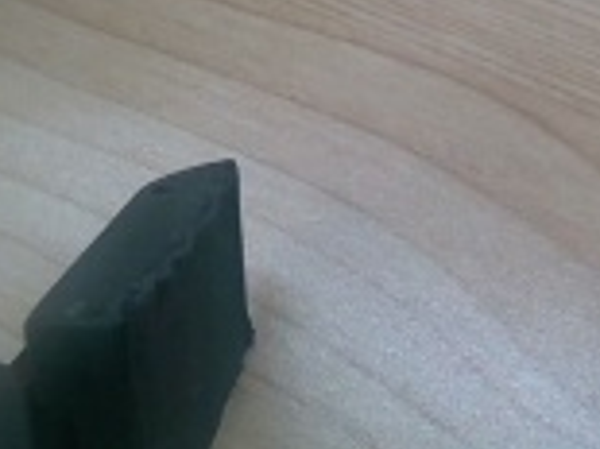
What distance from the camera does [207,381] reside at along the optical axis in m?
0.082

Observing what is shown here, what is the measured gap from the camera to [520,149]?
0.116 metres

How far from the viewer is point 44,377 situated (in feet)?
0.223

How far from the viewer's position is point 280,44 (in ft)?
0.425

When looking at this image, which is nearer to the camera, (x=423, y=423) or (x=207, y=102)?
(x=423, y=423)

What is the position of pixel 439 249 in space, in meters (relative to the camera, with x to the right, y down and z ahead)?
(0.019, 0.003, 0.111)

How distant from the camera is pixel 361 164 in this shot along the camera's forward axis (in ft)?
0.388

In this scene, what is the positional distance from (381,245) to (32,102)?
0.187ft

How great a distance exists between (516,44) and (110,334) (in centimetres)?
8.2

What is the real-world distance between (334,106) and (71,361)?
0.217 ft

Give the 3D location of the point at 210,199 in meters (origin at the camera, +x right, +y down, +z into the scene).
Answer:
(-0.008, -0.003, 0.086)

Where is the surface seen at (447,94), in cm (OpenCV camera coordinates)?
(2.2, -1.9, 12.2)

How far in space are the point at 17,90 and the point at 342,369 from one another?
0.215 ft

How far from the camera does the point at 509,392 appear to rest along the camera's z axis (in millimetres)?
101

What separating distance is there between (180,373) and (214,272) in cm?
1.1

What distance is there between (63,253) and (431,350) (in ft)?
0.166

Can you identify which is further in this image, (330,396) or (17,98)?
(17,98)

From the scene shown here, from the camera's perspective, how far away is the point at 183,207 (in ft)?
0.277

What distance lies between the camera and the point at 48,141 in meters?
0.127

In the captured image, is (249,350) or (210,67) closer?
(249,350)

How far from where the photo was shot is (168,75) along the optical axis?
13.0cm
